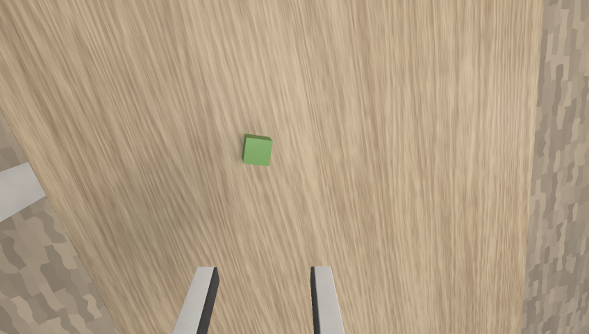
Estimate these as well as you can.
How far must the arm move sideways so the gripper is aligned with the block at (257, 149)?

Left 3.5 centimeters

whats the distance gripper tips -> the surface at (37, 40)

41.2 centimeters

Which is closer to the manipulator's fingertips, the surface at (239, 138) or the surface at (105, 170)?

The surface at (239, 138)

Given the gripper's current pointing direction, how far ahead of the fingertips is the block at (257, 149)?

26.4 centimeters

